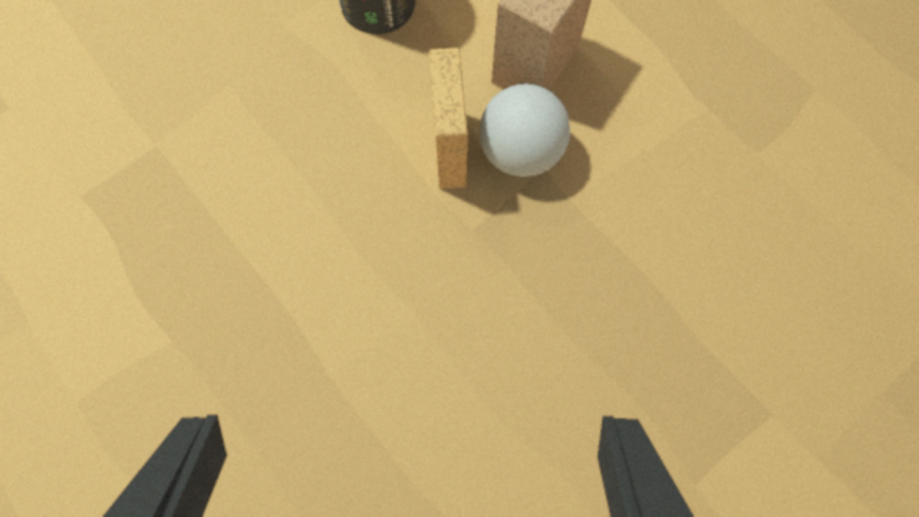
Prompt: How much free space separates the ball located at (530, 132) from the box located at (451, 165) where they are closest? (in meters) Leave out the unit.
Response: 0.008

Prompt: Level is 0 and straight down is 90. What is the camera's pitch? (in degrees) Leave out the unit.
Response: 71

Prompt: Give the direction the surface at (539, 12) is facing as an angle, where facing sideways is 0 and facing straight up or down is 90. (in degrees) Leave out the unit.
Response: 90

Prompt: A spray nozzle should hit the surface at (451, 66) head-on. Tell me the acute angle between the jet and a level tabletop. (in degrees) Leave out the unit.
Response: 89

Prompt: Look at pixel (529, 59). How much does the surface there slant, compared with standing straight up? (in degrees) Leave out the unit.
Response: 0

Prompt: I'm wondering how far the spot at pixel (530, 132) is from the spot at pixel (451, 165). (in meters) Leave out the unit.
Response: 0.039

